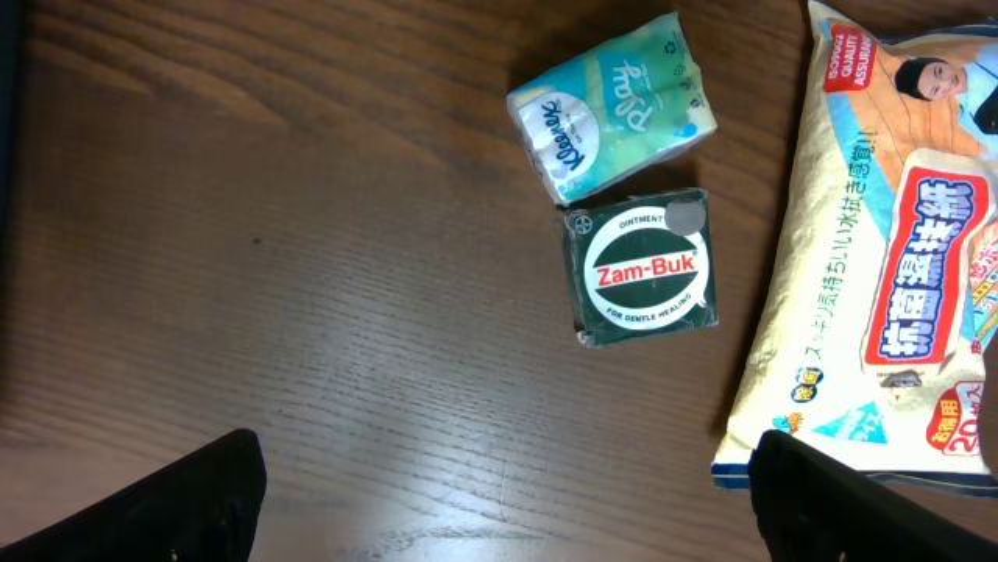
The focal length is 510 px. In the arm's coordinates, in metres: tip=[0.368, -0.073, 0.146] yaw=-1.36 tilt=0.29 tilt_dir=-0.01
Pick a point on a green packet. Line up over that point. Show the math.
Green packet: pixel (612, 111)
Where the gripper would land: (480, 295)
Error right in the image ≈ 0.051 m
Error up in the image ≈ 0.082 m
Image right, in the arm's axes = (cos(yaw), sin(yaw)) = (cos(-1.36), sin(-1.36)) = (0.209, -0.978)
Image up, in the arm's axes = (-sin(yaw), cos(yaw)) = (0.978, 0.209)
Move = error right × image right + error up × image up = 0.051 × (0.209, -0.978) + 0.082 × (0.978, 0.209) = (0.091, -0.033) m
Target = tip + move = (0.368, -0.073) + (0.091, -0.033) = (0.459, -0.106) m
Distance to move = √(0.091² + (-0.033)²) = 0.097 m
Lined up to begin with (within 0.02 m)? 0.097 ≥ 0.02, so no
